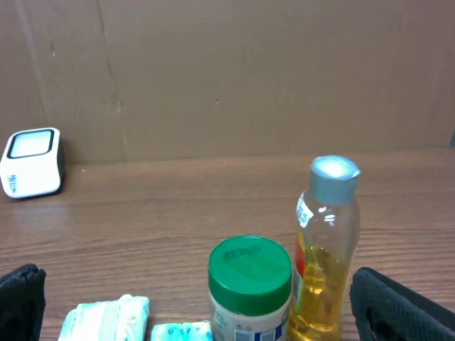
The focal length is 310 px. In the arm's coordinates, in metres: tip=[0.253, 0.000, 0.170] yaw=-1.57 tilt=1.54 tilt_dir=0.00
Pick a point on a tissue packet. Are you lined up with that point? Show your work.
Tissue packet: pixel (113, 320)
Spot straight below the gripper: below the picture
Gap right in the picture ≈ -0.085 m
Gap up in the picture ≈ 0.104 m
Picture right, in the arm's axes = (cos(yaw), sin(yaw)) = (cos(-1.57), sin(-1.57)) = (0.001, -1.000)
Picture up, in the arm's axes = (-sin(yaw), cos(yaw)) = (1.000, 0.001)
Move = gap right * picture right + gap up * picture up = -0.085 * (0.001, -1.000) + 0.104 * (1.000, 0.001) = (0.104, 0.085) m
Target = tip + move = (0.253, 0.000) + (0.104, 0.085) = (0.357, 0.085) m
Distance to move = sqrt(0.104^2 + 0.085^2) = 0.134 m
Lined up (within 0.02 m)? 0.134 >= 0.02, so no
